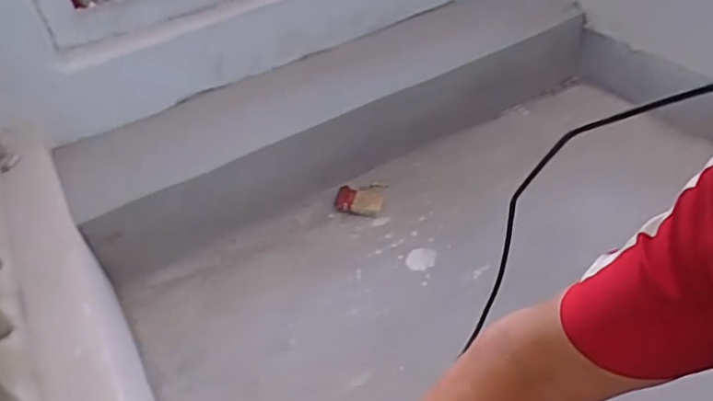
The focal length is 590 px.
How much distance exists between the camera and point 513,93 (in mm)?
1437

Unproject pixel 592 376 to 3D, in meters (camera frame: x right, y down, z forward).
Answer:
(0.156, 0.116, 0.388)

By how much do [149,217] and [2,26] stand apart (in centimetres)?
51.4

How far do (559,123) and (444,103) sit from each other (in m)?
0.329

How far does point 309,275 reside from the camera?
1094 millimetres

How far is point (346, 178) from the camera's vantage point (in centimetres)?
128.0

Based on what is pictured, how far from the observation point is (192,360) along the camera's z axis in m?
0.975

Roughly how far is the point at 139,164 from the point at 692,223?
55.26 inches

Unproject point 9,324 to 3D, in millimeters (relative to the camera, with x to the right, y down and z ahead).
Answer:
(-390, 139, 661)

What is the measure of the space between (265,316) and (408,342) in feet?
0.813

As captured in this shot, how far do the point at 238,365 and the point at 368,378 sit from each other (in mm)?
210

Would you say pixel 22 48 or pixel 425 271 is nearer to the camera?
pixel 425 271

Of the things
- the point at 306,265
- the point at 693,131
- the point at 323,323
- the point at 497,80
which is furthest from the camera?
the point at 497,80

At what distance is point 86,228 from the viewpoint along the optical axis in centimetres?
103.5

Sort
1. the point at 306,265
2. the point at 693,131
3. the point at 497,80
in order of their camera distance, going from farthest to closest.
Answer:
the point at 497,80
the point at 693,131
the point at 306,265

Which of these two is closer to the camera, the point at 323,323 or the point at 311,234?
the point at 323,323

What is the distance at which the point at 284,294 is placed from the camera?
3.488 feet

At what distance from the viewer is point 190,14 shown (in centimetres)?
128.8

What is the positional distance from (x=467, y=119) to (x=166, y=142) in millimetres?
736

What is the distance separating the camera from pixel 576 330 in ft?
1.196

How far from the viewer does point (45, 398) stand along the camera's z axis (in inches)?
24.21

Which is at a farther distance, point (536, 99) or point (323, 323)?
point (536, 99)

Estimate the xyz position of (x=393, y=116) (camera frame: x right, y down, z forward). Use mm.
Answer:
(80, -181, 1267)
